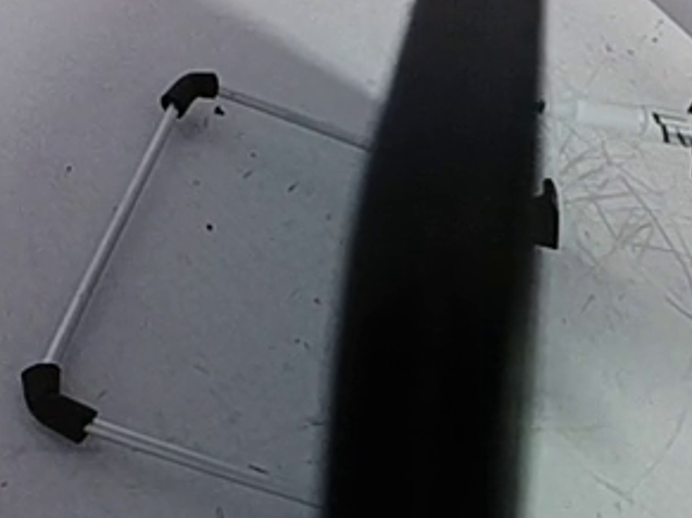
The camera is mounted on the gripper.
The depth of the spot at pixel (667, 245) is 41.3 cm.
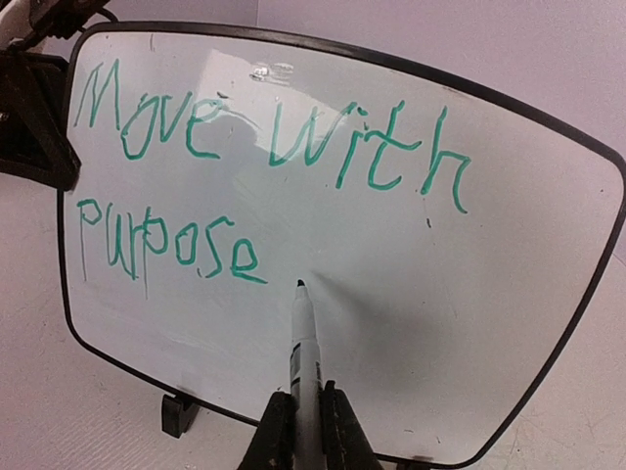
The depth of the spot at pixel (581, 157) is 10.9 cm.
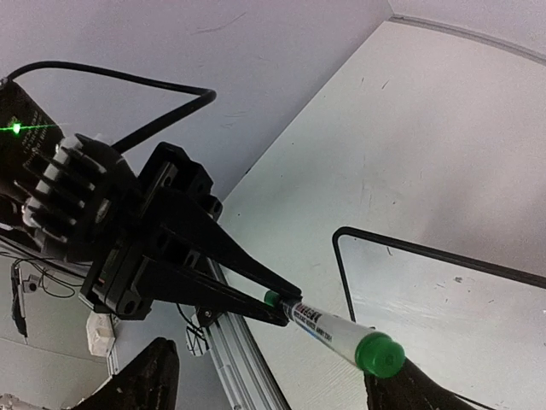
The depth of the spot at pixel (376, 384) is 8.1 cm.
